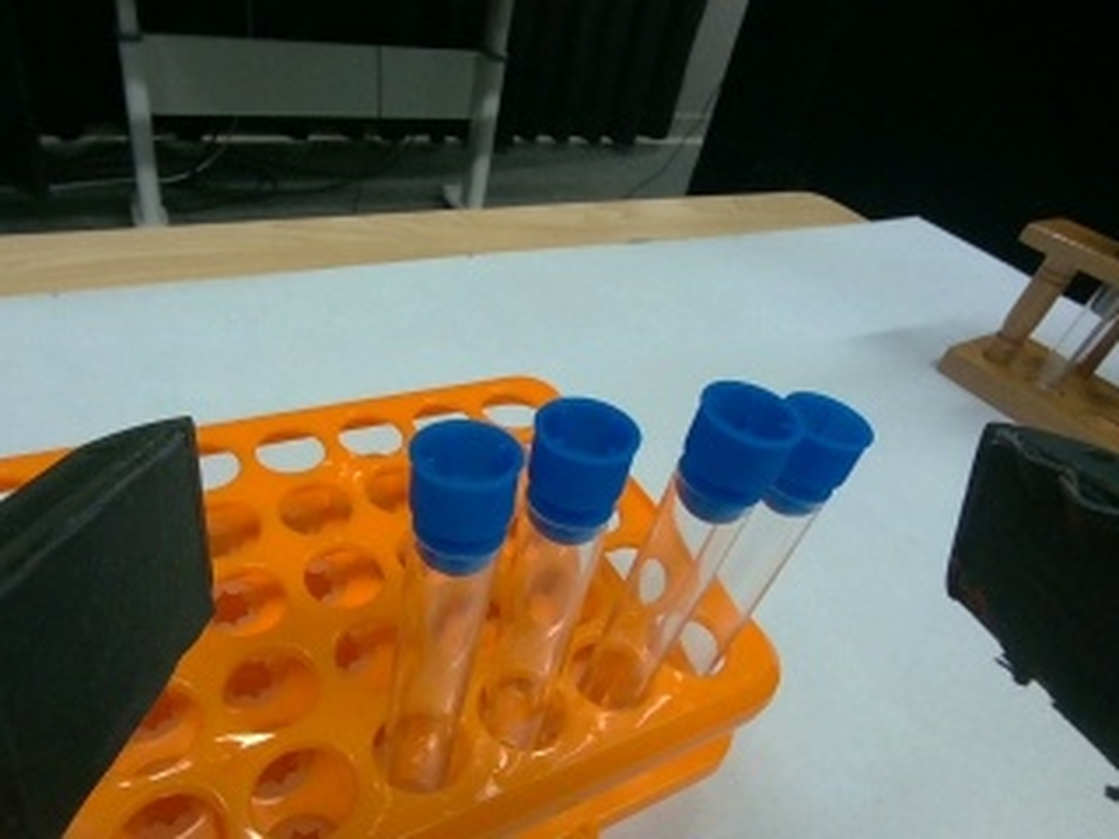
(1) Not the length, the width: how wide is the blue stopper seen at (463, 449)?
Solution: 14 mm.
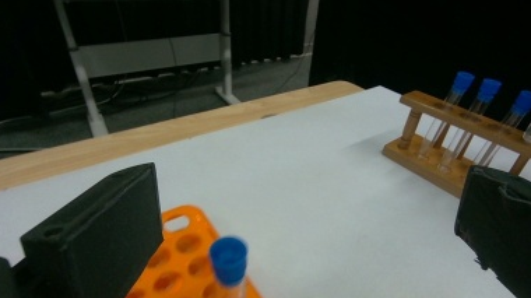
(2) Not the length, the width: how wide is the blue cap seen at (228, 246)?
Solution: 14 mm.
